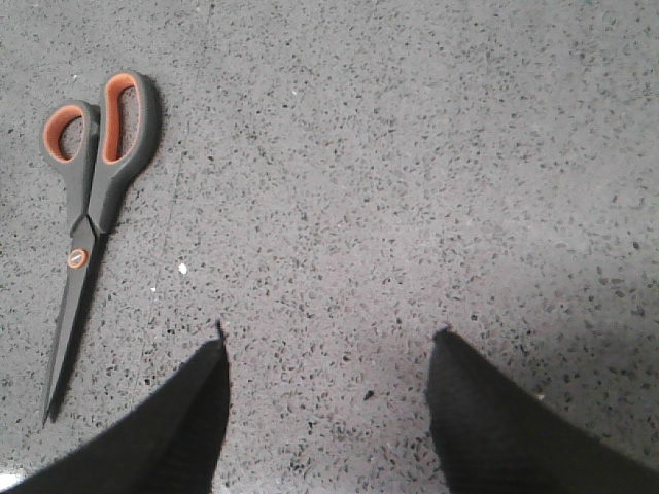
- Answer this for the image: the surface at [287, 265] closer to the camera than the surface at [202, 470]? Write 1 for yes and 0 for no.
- 0
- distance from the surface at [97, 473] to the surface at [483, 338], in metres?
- 0.165 m.
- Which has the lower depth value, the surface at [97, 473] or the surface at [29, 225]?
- The surface at [97, 473].
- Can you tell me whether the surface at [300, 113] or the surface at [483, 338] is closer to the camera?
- The surface at [483, 338].
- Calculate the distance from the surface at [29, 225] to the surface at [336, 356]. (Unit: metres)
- 0.208 m.
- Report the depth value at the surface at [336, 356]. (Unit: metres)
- 0.218 m.
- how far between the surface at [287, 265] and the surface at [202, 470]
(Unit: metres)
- 0.154 m.
